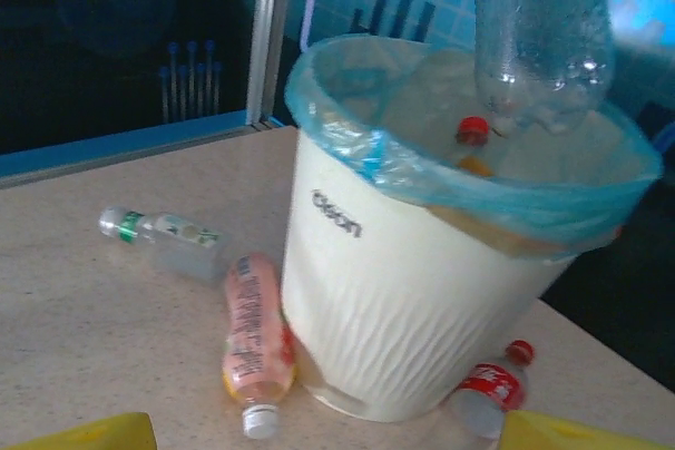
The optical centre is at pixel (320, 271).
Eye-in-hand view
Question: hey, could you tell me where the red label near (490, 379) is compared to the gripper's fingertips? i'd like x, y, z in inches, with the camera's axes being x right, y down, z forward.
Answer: (6.8, 3.0, 13.9)

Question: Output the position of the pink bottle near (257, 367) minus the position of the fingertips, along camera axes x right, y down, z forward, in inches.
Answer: (-2.3, 2.0, 12.0)

